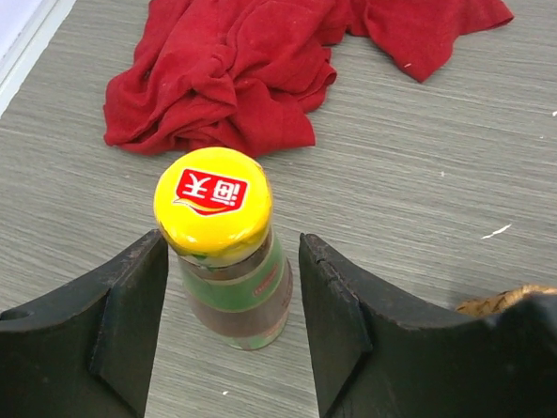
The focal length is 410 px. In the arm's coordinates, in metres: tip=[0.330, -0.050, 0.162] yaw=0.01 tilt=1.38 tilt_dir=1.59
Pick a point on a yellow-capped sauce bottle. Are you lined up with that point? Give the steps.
Yellow-capped sauce bottle: at (212, 201)
Spot straight below the gripper: (231, 243)
Gap right in the image ≈ -0.004 m
Gap up in the image ≈ -0.001 m
Image right, in the arm's axes = (cos(yaw), sin(yaw)) = (cos(0.01), sin(0.01)) = (1.000, 0.010)
Image up, in the arm's axes = (-sin(yaw), cos(yaw)) = (-0.010, 1.000)
Move = gap right × image right + gap up × image up = -0.004 × (1.000, 0.010) + (-0.001) × (-0.010, 1.000) = (-0.004, -0.001) m
Target = tip + move = (0.330, -0.050) + (-0.004, -0.001) = (0.326, -0.051) m
Length of the move = √((-0.004)² + (-0.001)²) = 0.004 m
Lined up (within 0.02 m)? 0.004 < 0.02, so yes
